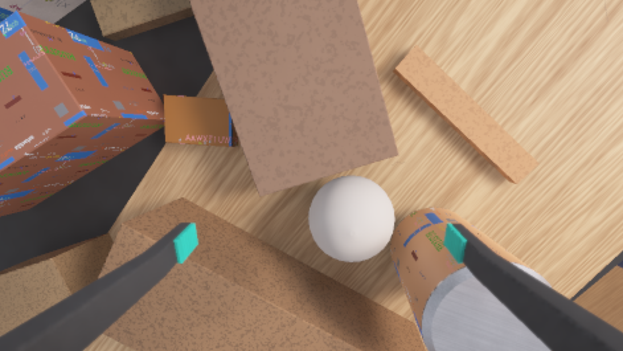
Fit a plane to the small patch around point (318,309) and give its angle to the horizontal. 90 degrees
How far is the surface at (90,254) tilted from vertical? 0 degrees
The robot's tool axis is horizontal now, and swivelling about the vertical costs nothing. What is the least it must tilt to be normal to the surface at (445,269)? 1 degree
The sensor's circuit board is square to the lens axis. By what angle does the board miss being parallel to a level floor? 11 degrees
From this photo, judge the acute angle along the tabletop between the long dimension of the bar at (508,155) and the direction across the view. 41 degrees
